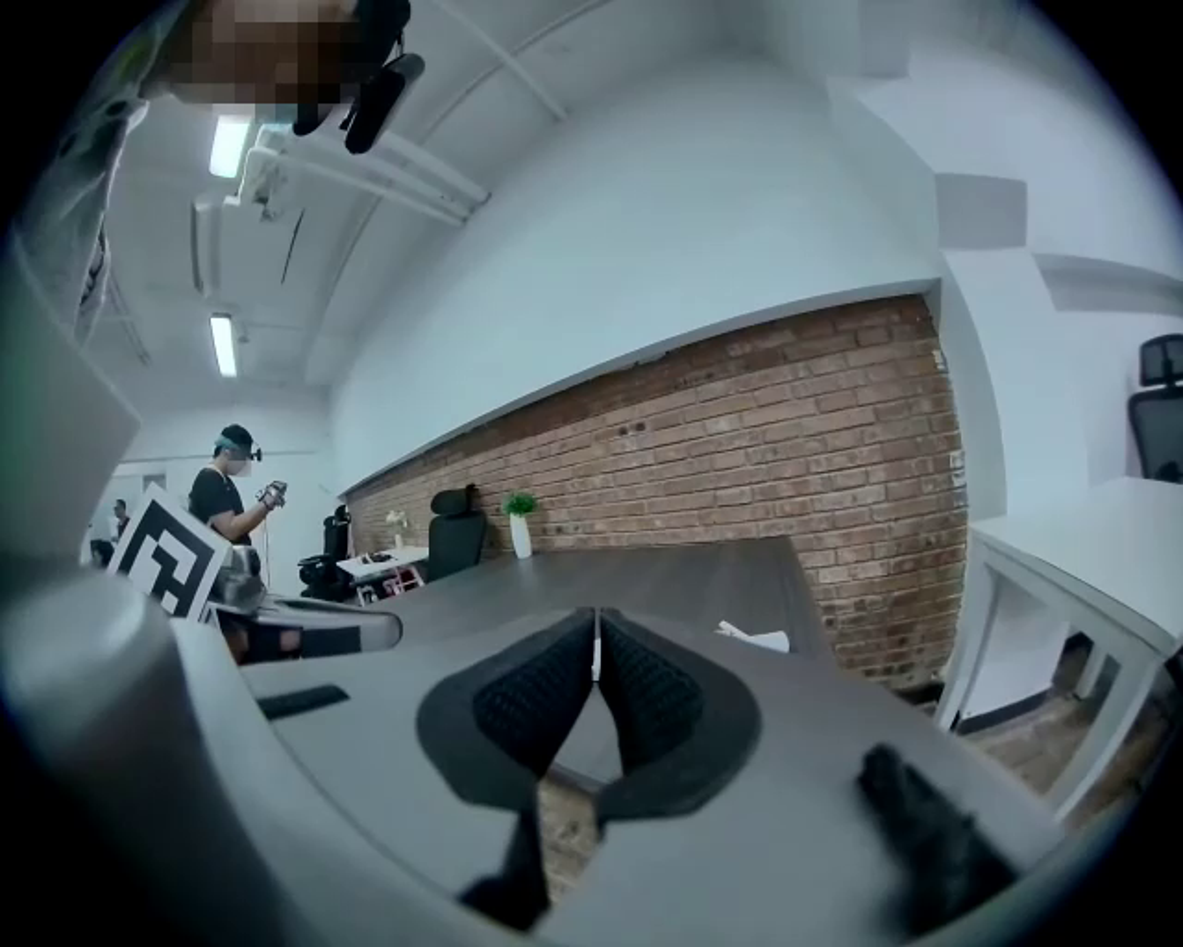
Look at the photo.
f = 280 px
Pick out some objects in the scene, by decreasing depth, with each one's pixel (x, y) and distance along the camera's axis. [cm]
- black office chair: [457, 531], 142.4 cm
- white table: [359, 572], 134.9 cm
- white vase: [520, 535], 120.0 cm
- green plant: [520, 504], 118.6 cm
- white paper: [777, 640], 30.1 cm

